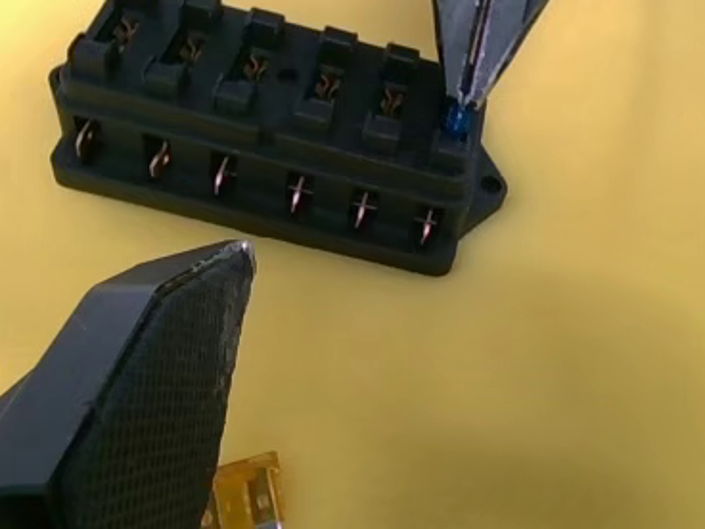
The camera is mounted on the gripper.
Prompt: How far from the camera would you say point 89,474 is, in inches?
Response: Point 89,474 sits about 2.6 in away.

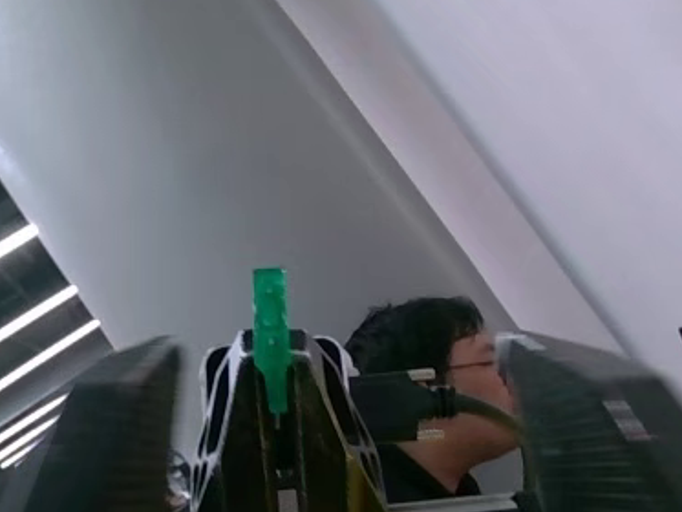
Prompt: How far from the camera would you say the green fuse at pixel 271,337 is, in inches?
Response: The green fuse at pixel 271,337 sits about 4.4 in away.

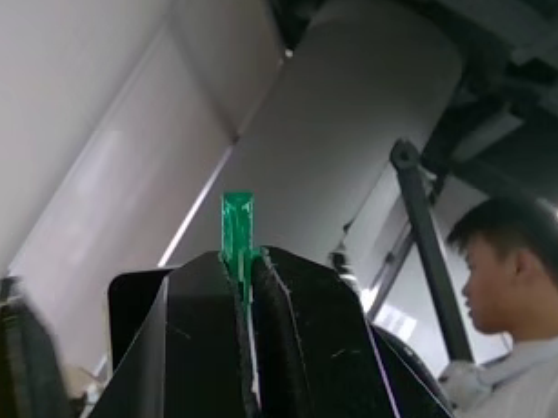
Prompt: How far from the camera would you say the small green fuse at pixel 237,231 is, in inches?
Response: The small green fuse at pixel 237,231 sits about 4.0 in away.

